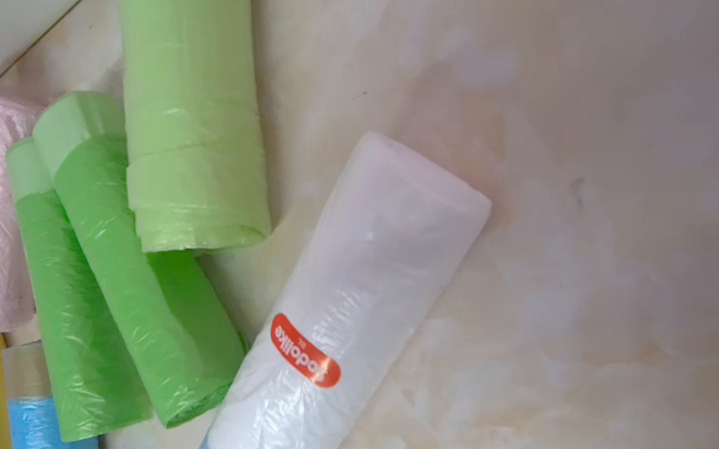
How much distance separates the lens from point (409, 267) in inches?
5.26

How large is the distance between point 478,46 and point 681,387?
108mm

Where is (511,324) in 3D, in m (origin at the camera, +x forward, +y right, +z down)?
(0.158, 0.046, 0.030)

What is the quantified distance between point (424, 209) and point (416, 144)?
0.05 meters

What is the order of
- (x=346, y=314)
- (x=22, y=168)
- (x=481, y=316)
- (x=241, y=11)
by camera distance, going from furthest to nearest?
(x=22, y=168), (x=241, y=11), (x=481, y=316), (x=346, y=314)

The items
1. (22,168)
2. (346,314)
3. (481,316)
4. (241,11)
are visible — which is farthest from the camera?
(22,168)

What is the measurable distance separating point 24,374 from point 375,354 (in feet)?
0.68

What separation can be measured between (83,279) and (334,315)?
0.15 meters

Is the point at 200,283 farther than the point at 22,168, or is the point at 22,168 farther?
the point at 22,168

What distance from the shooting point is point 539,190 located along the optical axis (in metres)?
0.16

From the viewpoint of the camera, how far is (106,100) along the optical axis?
0.22 m

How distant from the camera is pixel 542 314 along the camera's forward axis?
0.15 metres

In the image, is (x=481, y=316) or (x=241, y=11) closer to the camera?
(x=481, y=316)

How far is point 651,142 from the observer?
0.14 m

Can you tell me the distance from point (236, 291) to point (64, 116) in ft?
0.36

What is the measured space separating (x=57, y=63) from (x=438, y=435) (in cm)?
28.7

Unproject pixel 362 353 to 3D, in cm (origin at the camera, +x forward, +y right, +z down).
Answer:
(14.2, 0.0, 3.6)

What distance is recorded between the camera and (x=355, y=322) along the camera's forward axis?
138mm

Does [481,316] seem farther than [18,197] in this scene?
No

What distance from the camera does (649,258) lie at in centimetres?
14.3

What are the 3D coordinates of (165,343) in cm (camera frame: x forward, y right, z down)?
(17.6, -7.7, 4.4)

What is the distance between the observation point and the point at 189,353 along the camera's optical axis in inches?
6.91

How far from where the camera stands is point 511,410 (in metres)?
0.16
